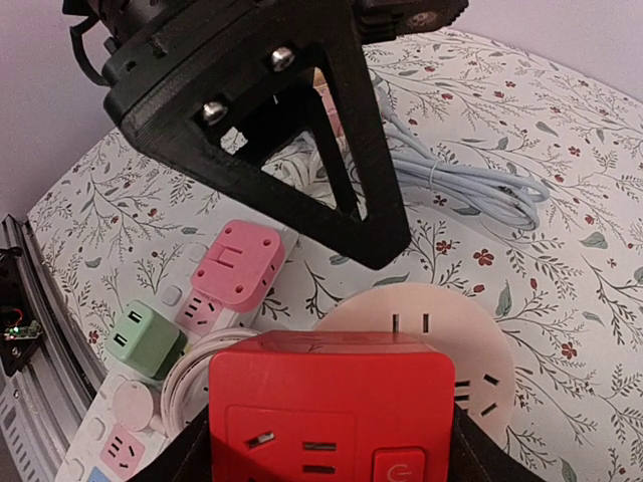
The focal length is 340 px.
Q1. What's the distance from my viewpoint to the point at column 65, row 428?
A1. 22.0 centimetres.

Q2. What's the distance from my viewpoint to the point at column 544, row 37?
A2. 40.9 centimetres.

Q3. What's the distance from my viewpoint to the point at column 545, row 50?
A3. 42.5 centimetres.

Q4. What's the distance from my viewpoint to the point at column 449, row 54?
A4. 45.1 centimetres.

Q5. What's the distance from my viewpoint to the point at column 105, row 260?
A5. 32.1 centimetres.

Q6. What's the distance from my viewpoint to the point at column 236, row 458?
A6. 7.0 centimetres.

